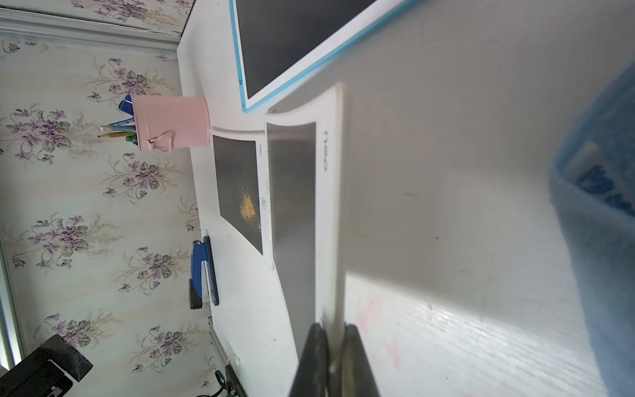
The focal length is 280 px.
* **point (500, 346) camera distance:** 12.7 centimetres
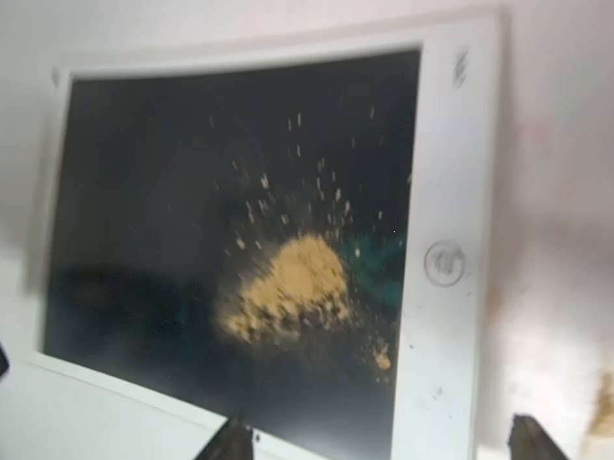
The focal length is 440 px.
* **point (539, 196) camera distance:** 13.0 centimetres
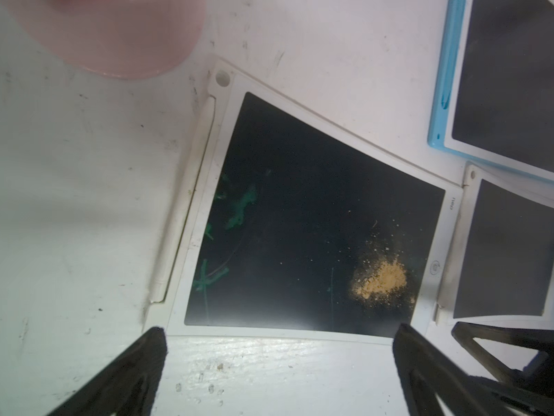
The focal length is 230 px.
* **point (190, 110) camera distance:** 13.9 centimetres
